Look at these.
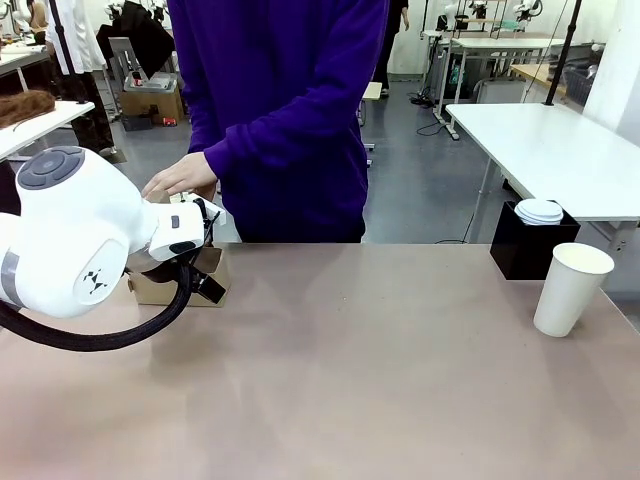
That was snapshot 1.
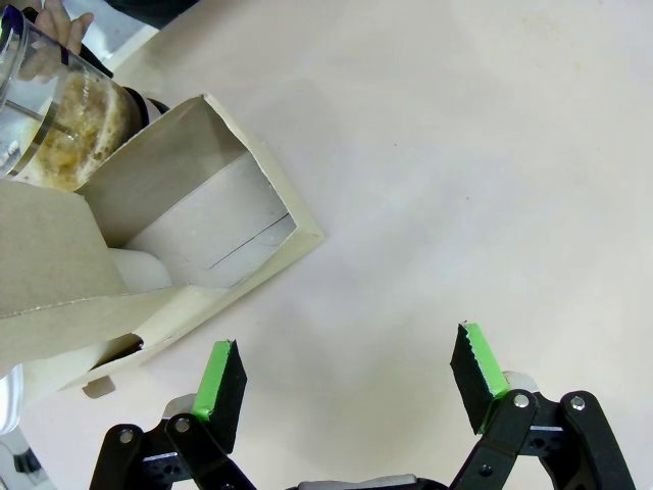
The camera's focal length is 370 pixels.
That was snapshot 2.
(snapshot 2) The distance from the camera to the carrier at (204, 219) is 10.2 inches.
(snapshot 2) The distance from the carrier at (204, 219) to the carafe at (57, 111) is 5.3 inches.
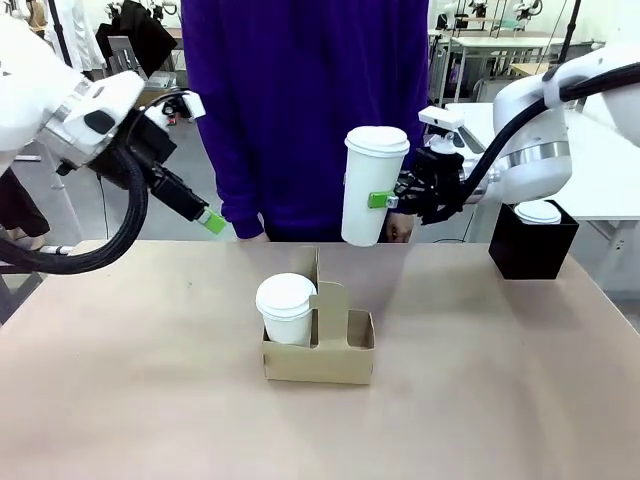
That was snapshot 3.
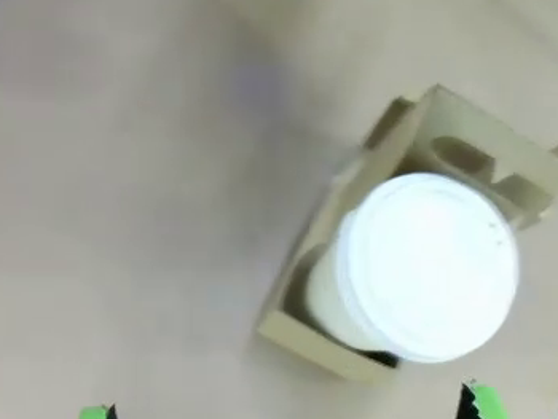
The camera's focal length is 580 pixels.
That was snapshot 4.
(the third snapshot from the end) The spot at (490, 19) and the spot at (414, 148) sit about 5.4 inches from each other.
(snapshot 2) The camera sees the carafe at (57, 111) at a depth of 5.8 inches.
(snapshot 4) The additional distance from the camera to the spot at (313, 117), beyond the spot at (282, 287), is 3.9 inches.
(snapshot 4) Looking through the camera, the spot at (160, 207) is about 17.1 inches away.
